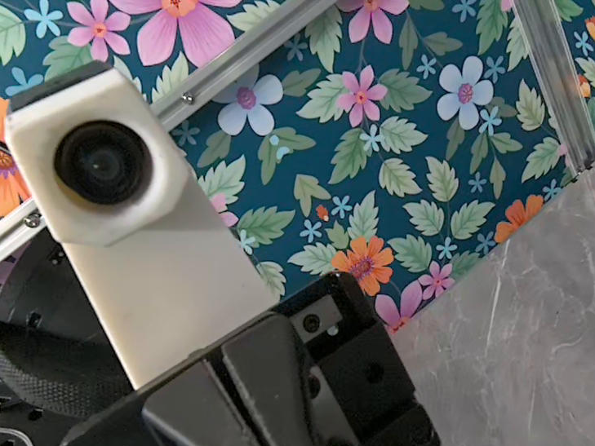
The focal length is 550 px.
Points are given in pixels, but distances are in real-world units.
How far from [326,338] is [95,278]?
0.243 ft

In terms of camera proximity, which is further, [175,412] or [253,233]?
[253,233]

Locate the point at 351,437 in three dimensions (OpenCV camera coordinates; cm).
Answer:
(1.7, 6.3, 16.2)

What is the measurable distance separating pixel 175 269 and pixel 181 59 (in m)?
0.552

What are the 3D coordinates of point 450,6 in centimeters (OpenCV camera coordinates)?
(20.7, -26.0, 74.5)

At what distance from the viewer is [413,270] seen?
0.828 meters

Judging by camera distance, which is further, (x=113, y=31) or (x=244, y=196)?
(x=244, y=196)

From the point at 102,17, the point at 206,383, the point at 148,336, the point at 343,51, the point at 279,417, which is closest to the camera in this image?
the point at 279,417

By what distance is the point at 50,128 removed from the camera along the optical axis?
0.142 m

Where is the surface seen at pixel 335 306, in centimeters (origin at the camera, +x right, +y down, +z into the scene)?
(1.5, 2.8, 18.9)

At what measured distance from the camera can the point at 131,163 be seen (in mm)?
152

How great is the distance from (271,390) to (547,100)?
0.800 metres

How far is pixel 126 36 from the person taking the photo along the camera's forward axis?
67.1cm

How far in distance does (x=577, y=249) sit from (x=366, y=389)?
1.918ft

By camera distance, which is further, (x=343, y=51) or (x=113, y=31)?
(x=343, y=51)

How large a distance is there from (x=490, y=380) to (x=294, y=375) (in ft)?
1.683

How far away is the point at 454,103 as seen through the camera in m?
0.779

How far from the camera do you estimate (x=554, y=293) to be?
62.1 centimetres

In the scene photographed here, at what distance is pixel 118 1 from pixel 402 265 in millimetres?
472

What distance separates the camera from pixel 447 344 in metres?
0.671

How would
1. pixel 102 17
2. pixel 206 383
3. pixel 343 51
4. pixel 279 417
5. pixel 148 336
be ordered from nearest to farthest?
pixel 279 417, pixel 206 383, pixel 148 336, pixel 102 17, pixel 343 51

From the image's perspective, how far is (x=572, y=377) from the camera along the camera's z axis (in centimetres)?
51.7

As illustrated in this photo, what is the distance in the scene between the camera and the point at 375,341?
18.1cm
